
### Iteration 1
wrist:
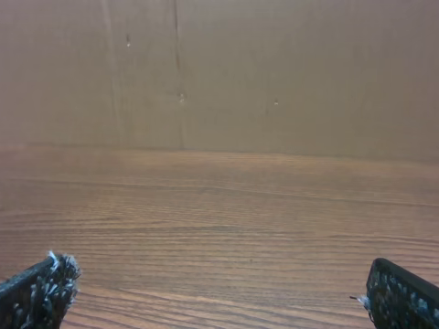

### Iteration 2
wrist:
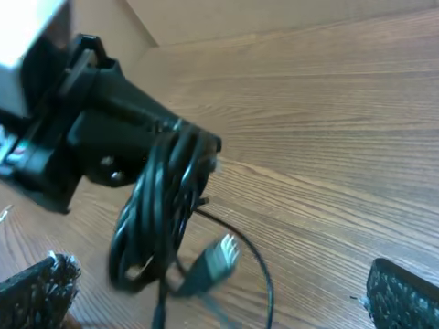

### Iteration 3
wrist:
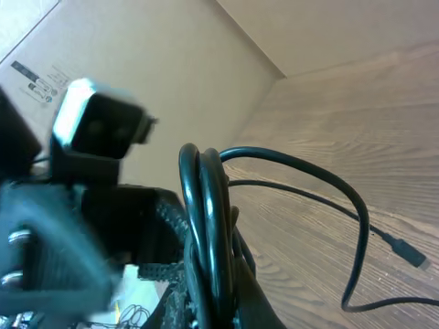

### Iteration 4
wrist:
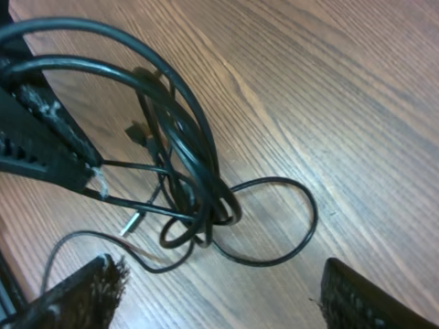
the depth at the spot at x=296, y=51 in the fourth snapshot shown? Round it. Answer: Around 33 cm.
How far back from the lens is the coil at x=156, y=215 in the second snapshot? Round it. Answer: Around 12 cm.
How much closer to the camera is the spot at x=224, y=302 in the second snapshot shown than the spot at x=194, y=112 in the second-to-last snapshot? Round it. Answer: 63 cm.
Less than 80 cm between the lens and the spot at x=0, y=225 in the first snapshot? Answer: Yes.
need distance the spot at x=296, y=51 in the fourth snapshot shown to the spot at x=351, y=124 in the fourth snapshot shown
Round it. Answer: Around 10 cm.
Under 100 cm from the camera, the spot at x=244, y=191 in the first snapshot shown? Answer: Yes.
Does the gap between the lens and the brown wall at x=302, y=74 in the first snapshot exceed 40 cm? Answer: Yes.
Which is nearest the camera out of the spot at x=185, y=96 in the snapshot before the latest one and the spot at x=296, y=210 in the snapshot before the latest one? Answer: The spot at x=296, y=210 in the snapshot before the latest one.
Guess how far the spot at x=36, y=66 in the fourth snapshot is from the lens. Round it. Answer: Around 11 cm.
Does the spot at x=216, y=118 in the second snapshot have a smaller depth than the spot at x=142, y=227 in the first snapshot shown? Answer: No.
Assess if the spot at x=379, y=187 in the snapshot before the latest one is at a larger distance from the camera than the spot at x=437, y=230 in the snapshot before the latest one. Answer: Yes.
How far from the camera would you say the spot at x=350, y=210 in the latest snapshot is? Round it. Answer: Around 30 cm.
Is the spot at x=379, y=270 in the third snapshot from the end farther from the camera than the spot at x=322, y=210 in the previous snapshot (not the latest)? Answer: No.
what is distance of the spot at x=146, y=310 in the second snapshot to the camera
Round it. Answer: Around 42 cm.
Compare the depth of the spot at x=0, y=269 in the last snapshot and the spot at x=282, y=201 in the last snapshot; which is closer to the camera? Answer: The spot at x=282, y=201 in the last snapshot.
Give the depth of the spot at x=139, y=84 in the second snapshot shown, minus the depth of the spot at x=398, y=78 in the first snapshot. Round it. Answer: 40 cm.
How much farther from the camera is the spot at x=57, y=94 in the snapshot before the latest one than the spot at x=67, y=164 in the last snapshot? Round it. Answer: 73 cm.
